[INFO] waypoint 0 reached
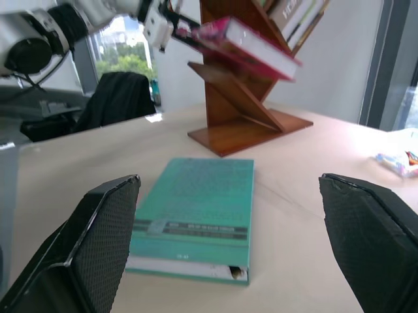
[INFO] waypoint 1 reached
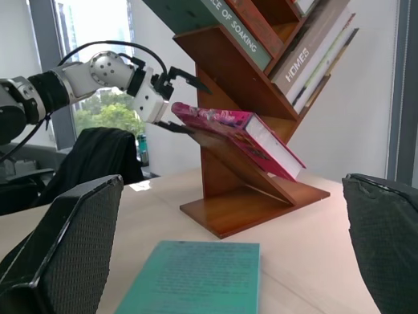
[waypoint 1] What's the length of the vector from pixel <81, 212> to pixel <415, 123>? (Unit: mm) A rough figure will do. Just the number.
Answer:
868
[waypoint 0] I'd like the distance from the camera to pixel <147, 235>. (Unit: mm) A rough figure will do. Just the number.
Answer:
314
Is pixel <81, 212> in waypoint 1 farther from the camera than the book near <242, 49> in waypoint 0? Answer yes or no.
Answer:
no
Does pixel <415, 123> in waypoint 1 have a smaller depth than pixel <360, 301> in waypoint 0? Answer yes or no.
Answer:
no
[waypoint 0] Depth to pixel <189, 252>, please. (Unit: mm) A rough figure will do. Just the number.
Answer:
286
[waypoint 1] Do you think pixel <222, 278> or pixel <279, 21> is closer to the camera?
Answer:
pixel <222, 278>
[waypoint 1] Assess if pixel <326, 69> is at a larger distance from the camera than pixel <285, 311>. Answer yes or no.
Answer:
yes
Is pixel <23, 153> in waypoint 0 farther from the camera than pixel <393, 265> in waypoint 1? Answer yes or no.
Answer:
yes
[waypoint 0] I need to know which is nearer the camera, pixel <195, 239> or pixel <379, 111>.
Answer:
pixel <195, 239>
